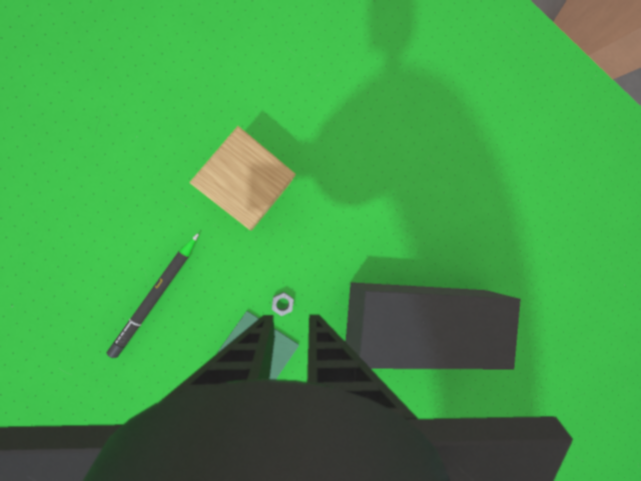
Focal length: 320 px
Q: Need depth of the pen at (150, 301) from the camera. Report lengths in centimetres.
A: around 24.0 cm
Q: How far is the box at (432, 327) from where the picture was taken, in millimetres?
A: around 247 mm
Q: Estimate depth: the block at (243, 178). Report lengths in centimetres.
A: around 21.2 cm
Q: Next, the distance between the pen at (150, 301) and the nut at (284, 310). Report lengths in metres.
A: around 0.101 m
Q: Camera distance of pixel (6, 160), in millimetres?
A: around 229 mm
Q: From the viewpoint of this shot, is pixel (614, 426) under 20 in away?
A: yes
